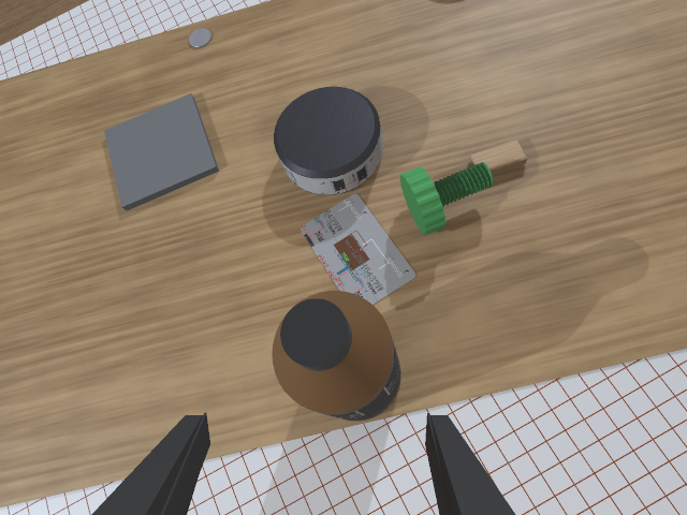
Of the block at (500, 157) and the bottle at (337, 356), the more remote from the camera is the block.
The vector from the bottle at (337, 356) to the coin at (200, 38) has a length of 399 millimeters.
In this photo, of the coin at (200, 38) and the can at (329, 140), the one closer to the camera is the can.
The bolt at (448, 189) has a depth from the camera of 343 millimeters.
